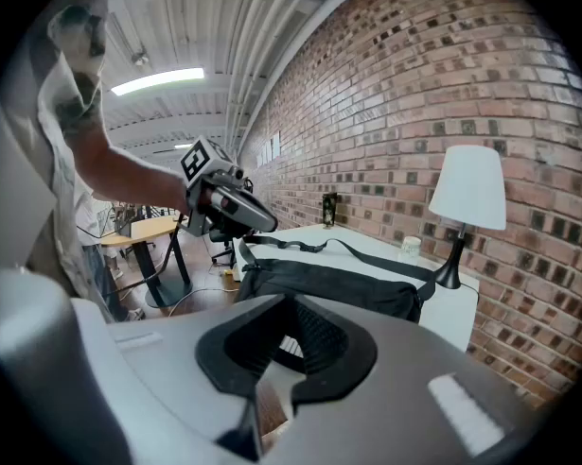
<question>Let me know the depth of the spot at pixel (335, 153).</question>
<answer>0.766 m.</answer>
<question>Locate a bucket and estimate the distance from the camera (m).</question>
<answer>This image doesn't seem to have a bucket in it.</answer>
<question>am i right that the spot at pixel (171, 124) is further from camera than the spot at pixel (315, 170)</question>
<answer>Yes.</answer>
